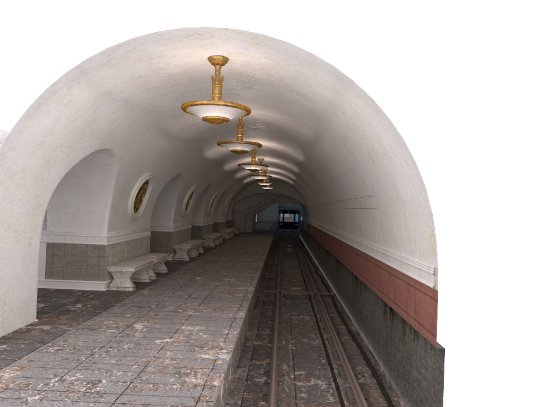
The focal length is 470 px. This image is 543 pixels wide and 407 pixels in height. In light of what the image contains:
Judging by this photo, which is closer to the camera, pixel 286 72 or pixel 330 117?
pixel 286 72

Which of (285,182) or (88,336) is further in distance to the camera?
(285,182)

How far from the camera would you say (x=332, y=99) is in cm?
689

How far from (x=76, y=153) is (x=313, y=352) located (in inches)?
242

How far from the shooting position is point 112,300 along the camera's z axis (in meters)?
9.02

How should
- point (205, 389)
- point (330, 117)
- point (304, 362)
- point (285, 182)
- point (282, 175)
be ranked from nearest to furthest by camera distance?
point (205, 389) < point (330, 117) < point (304, 362) < point (282, 175) < point (285, 182)

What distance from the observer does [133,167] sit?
34.0 feet

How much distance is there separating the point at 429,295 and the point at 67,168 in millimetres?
5746

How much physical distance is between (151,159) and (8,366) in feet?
21.5

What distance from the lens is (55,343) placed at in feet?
20.2

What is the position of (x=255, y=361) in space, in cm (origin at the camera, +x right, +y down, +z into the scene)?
(-30, 298, 885)

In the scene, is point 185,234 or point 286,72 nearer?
point 286,72

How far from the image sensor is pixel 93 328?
695cm

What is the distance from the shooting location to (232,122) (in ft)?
38.5

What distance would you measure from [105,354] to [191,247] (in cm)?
1054

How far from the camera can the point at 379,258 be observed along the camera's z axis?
28.6 ft

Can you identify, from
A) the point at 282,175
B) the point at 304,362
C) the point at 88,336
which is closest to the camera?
the point at 88,336

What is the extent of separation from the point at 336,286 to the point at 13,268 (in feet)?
37.5

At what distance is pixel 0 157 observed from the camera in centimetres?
577

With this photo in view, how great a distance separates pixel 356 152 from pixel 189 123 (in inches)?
164

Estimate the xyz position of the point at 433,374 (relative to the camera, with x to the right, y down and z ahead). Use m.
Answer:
(2.03, 2.15, 5.89)

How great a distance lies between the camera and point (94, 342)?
20.5ft

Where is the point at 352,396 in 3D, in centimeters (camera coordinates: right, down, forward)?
(123, 293, 715)
